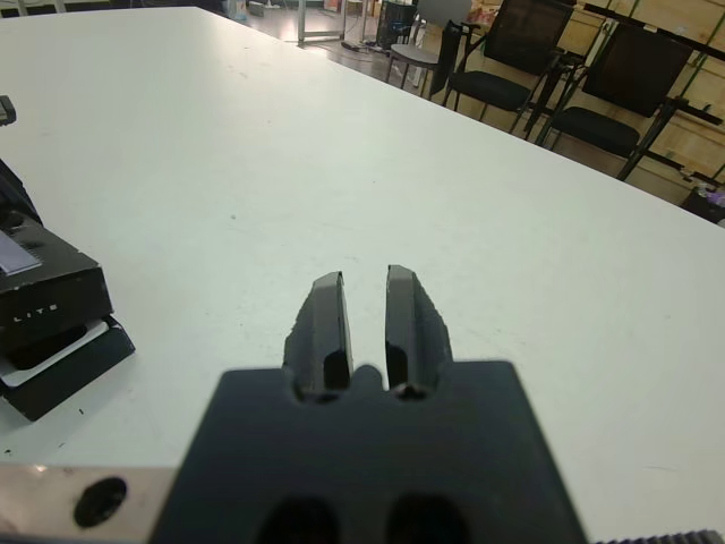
- Which one is closer up, the lidded box or pixel (582, 62)? Don't guess: give N/A if it isn't shown.
- The lidded box, I think.
